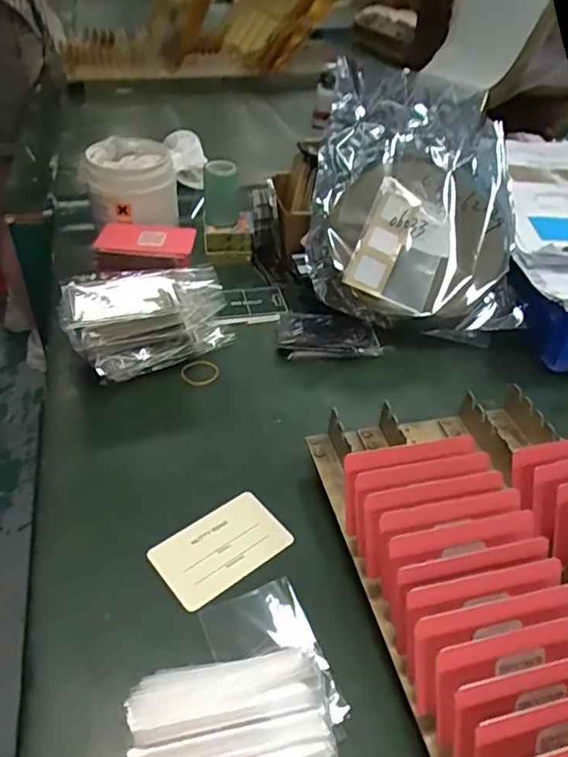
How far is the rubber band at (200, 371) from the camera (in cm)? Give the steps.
Opposite edges: (180, 373), (219, 373)
Physical size ≈ 3.5 cm
Size in the image = 219 − 180 = 39 px
Focal length ≈ 580 px
Depth = focal length × physical size / size in the image = 580 × 3.5 / 39 = 52.1 cm
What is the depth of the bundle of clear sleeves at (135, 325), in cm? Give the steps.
Opposite edges: (62, 330), (231, 331)
Physical size ≈ 15.4 cm
Size in the image = √((231 − 62)² + (331 − 330)²) = 169 px
Depth = focal length × physical size / size in the image = 580 × 15.4 / 169 = 52.9 cm
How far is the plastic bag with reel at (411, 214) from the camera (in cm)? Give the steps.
Opposite edges: (411, 72), (411, 328)
Physical size ≈ 26.0 cm
Size in the image = 328 − 72 = 256 px
Depth = focal length × physical size / size in the image = 580 × 26.0 / 256 = 58.9 cm
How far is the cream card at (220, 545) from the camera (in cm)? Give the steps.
Opposite edges: (166, 586), (272, 513)
Physical size ≈ 8.5 cm
Size in the image = √((272 − 166)² + (586 − 513)²) = 129 px
Depth = focal length × physical size / size in the image = 580 × 8.5 / 129 = 38.2 cm
